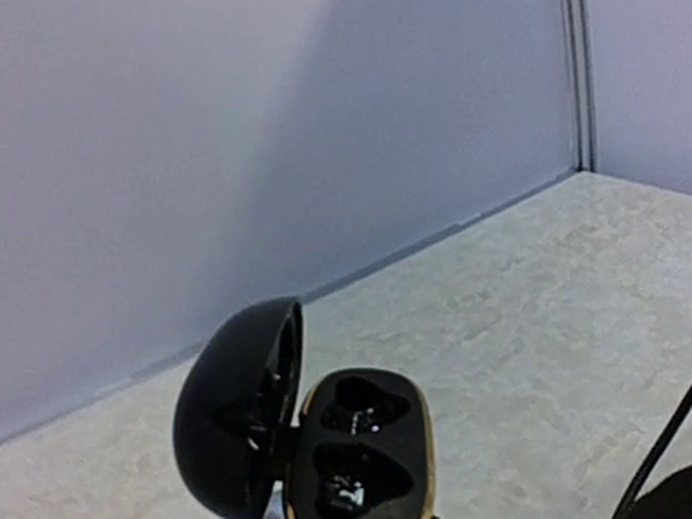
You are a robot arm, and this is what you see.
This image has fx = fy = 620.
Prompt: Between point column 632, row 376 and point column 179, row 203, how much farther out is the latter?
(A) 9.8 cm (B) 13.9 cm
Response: B

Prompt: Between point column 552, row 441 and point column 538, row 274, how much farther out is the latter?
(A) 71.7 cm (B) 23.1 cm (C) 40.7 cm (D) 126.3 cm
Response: B

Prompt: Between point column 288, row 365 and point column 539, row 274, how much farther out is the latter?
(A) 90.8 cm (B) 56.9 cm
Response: B

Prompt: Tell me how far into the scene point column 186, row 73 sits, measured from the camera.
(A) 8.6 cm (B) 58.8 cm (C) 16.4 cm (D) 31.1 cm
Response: B

